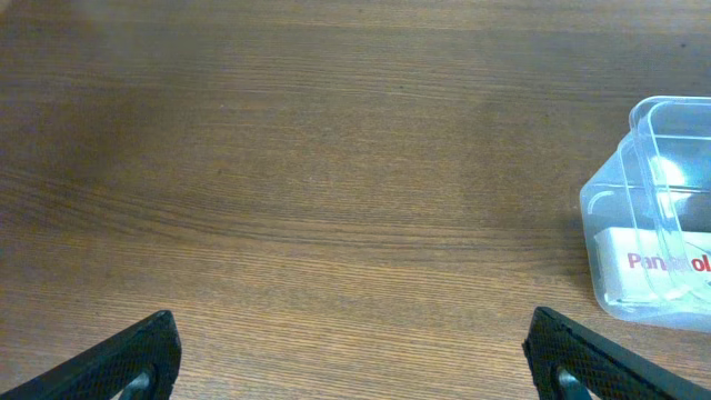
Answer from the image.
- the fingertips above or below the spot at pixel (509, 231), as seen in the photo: Below.
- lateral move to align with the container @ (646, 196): Right 17.2 centimeters.
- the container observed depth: 21.1 centimeters.
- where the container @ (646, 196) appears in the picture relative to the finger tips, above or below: Above.
